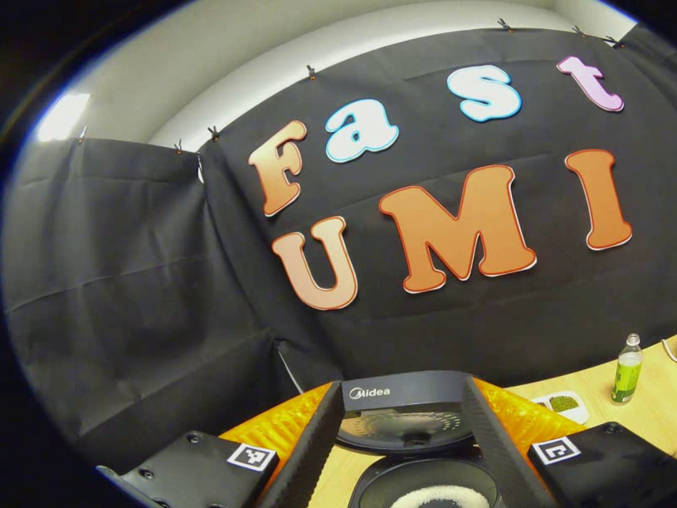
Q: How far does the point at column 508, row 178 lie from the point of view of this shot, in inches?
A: The camera is 20.7in from the point at column 508, row 178.
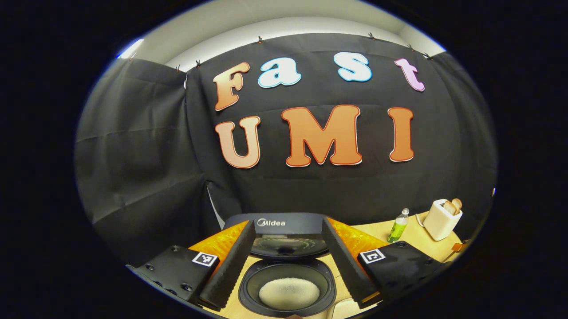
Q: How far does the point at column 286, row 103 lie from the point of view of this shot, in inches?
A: The camera is 25.1in from the point at column 286, row 103.
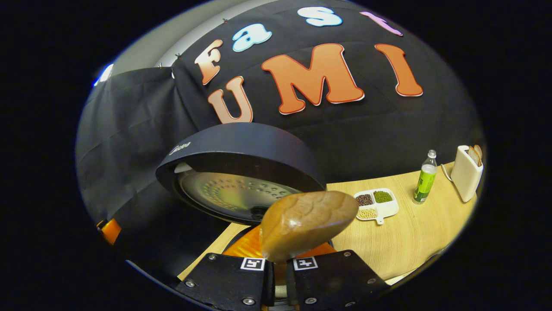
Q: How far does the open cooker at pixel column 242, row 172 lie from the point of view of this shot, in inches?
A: The camera is 3.2in from the open cooker at pixel column 242, row 172.
